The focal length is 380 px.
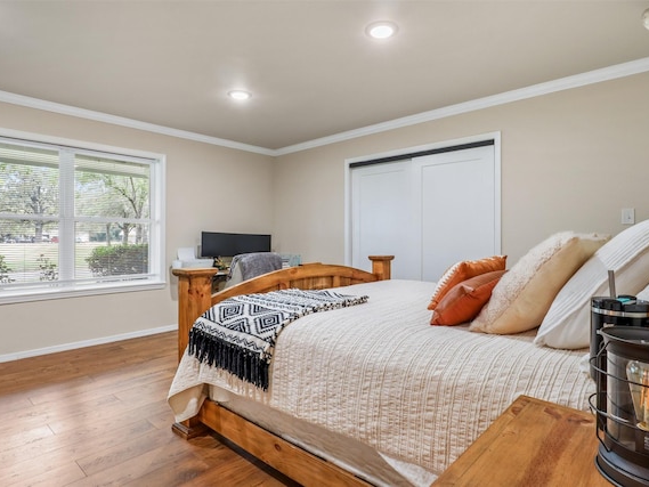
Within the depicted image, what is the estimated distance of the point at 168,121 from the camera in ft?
14.0

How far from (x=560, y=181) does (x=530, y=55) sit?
42.2 inches

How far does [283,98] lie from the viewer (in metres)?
3.56

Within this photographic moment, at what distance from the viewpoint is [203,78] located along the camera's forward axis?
3.12 m

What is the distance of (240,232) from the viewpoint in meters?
5.33

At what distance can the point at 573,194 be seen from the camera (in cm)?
309

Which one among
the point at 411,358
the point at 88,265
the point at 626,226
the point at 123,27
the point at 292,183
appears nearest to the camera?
the point at 411,358

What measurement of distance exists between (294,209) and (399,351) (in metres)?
4.27

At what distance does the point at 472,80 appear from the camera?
3114mm

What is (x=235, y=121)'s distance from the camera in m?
4.28

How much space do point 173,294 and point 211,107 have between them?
2.27m

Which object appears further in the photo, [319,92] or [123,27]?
[319,92]

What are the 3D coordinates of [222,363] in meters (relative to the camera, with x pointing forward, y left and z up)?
(1.82, 0.48, -0.56)

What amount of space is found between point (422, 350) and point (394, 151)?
3318mm

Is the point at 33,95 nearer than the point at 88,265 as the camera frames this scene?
Yes

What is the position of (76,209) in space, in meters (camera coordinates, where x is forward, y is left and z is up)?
(4.06, 2.58, 0.36)

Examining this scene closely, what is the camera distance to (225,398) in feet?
6.42

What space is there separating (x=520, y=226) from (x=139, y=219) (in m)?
4.06

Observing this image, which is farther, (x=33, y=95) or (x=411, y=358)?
(x=33, y=95)

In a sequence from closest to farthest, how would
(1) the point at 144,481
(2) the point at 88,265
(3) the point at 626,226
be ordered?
1. (1) the point at 144,481
2. (3) the point at 626,226
3. (2) the point at 88,265

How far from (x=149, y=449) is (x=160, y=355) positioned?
69.5 inches

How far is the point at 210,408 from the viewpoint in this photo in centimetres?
205

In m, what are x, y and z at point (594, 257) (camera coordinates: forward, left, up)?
(1.35, -0.97, -0.05)
